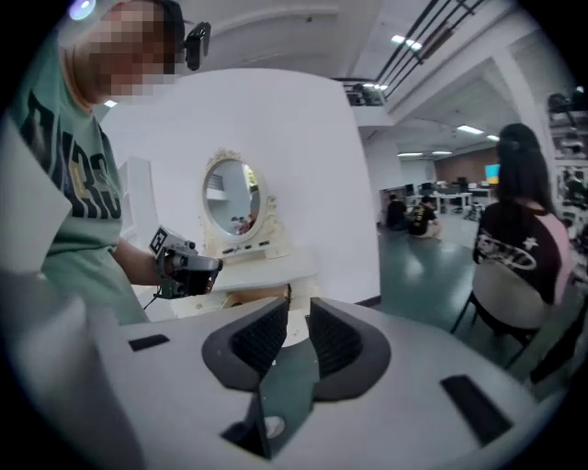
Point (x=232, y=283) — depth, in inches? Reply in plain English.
Looking through the camera, point (x=232, y=283) is about 25.9 in away.
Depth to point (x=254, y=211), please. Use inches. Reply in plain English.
In this image, the depth of point (x=254, y=211) is roughly 39.4 in.
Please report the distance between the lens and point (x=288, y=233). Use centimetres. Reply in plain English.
The estimated depth of point (x=288, y=233) from the camera is 100.7 cm.
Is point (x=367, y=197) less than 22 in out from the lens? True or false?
False
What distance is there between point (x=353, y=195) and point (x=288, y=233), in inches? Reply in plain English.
Measured point to point, point (x=353, y=195) and point (x=288, y=233) are 22.4 in apart.
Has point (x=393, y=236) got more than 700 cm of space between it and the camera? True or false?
False
